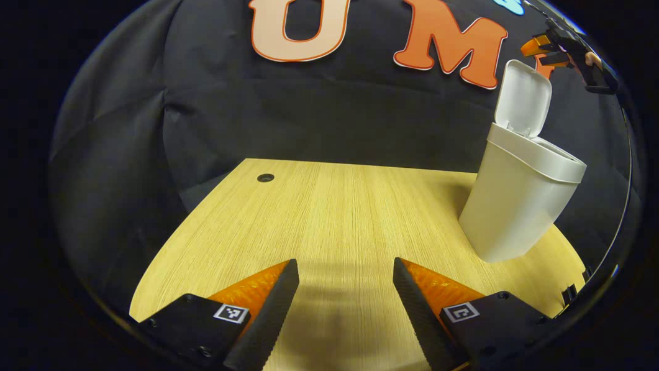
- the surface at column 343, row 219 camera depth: 431 millimeters
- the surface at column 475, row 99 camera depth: 440 millimeters
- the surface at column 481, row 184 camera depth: 348 millimeters
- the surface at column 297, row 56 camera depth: 418 millimeters
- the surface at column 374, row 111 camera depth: 526 millimeters
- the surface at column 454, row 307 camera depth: 62 millimeters
